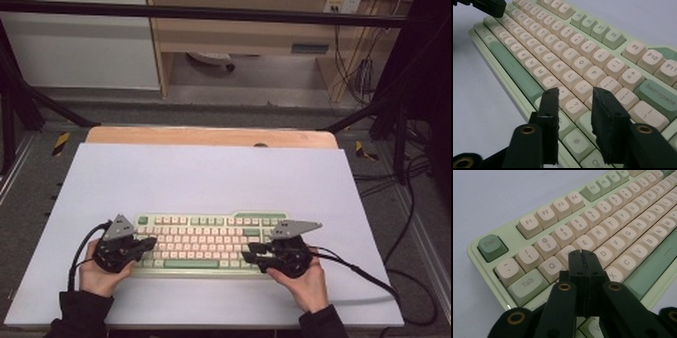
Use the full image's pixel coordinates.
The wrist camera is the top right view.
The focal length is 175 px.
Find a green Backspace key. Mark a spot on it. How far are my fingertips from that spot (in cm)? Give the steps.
Where the fingertips would meet: pixel (574, 100), depth ≈ 11.2 cm
Green Backspace key: pixel (659, 99), depth ≈ 13.8 cm
Ahead = object depth - fingertip depth = 13.8 - 11.2 = 2.6 cm
Right of the fingertips ≈ 7.0 cm
Down from the fingertips ≈ 0.1 cm
Straight-line distance = sqrt(ahead^2 + right^2 + down^2) = sqrt(2.6^2 + 7.0^2 + 0.1^2) = 7.5 cm
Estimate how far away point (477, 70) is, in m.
0.254
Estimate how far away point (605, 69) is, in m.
0.170
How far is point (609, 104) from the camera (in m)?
0.083
